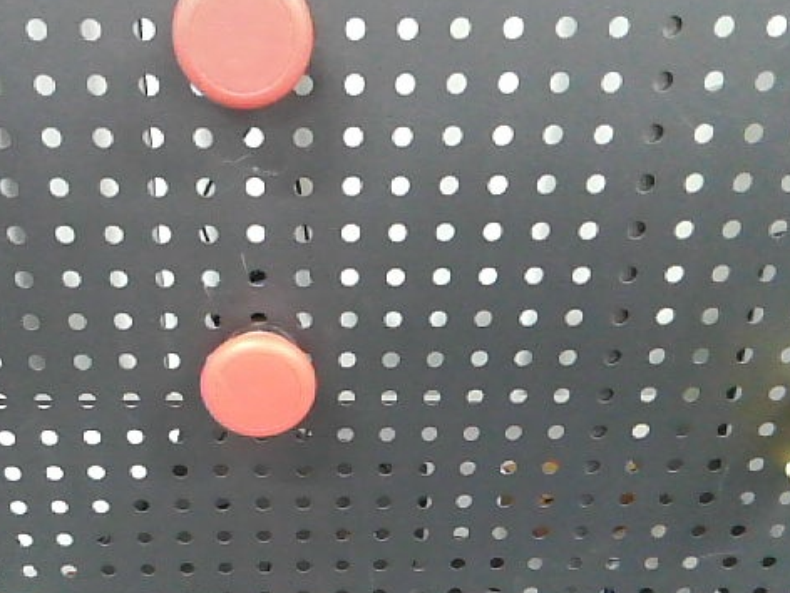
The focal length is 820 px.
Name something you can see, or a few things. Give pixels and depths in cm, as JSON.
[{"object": "black perforated pegboard panel", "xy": [551, 253], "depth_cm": 27.9}]
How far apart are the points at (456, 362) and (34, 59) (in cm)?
17.1
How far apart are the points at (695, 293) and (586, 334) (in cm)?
3.9
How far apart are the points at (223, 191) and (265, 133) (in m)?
0.023
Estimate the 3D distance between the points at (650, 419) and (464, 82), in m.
0.146
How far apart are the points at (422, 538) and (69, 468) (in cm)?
14.2
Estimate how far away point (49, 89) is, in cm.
25.5
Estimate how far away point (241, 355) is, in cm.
27.0
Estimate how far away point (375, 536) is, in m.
0.331
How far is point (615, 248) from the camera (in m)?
0.279
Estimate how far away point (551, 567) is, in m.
0.342
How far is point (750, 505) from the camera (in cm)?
32.8
